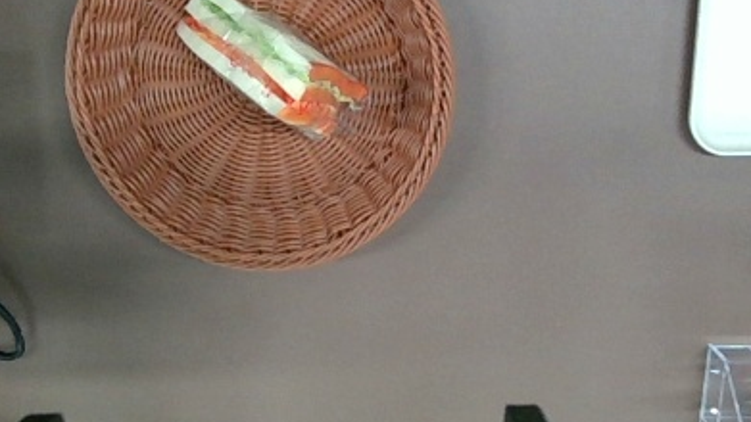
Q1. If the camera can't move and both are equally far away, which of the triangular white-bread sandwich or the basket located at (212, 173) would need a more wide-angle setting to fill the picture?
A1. the basket

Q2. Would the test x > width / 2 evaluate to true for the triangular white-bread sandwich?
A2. no

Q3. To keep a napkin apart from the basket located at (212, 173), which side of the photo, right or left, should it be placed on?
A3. right

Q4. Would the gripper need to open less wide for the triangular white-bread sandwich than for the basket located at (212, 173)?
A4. yes

